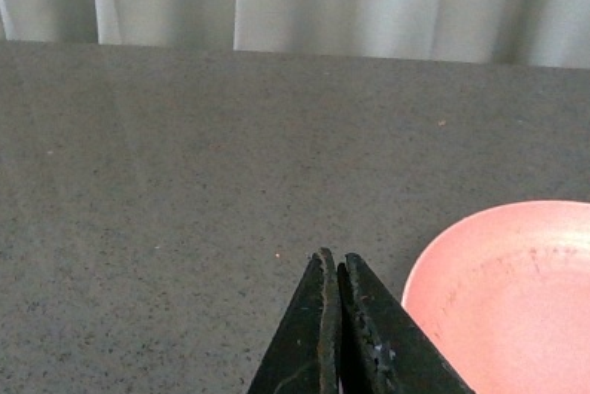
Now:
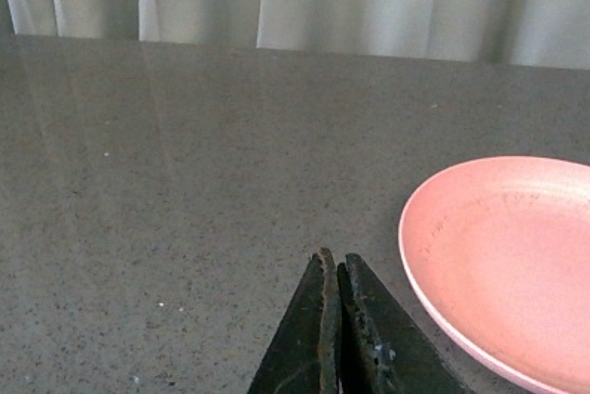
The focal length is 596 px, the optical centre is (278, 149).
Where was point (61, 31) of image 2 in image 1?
[9, 33]
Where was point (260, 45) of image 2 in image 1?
[238, 46]
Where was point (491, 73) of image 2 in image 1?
[507, 77]
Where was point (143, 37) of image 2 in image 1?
[103, 39]
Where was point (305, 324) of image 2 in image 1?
on the gripper
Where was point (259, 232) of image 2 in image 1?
[223, 308]
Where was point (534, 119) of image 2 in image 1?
[562, 138]
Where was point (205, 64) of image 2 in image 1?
[173, 71]
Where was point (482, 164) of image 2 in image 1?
[504, 210]
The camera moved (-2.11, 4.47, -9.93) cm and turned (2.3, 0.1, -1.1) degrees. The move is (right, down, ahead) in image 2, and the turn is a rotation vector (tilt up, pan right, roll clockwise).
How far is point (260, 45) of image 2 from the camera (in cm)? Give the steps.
Same point in image 1: (238, 46)
Lens distortion: small
With the camera's turn undone = (238, 46) rotated by (-2.3, -0.1, 1.1) degrees = (239, 70)
Parallax in y = 70 − 45 = 25 px
Pixels from centre = 70 − 149 = -79 px
Depth = (focal length × move down − pixels from centre × move ahead) / parallax = (596 × 4.47 − (-79) × (-9.93)) / 25 = (2664.12 − 784.47) / 25 = 1879.65 / 25 = 75.2 cm
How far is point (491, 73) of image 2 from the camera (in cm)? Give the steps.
Same point in image 1: (507, 77)
Lens distortion: small
With the camera's turn undone = (507, 77) rotated by (-2.3, -0.1, 1.1) degrees = (506, 106)
Parallax in y = 106 − 73 = 33 px
Pixels from centre = 106 − 149 = -43 px
Depth = (focal length × move down − pixels from centre × move ahead) / parallax = (596 × 4.47 − (-43) × (-9.93)) / 33 = (2664.12 − 426.99) / 33 = 2237.13 / 33 = 67.8 cm
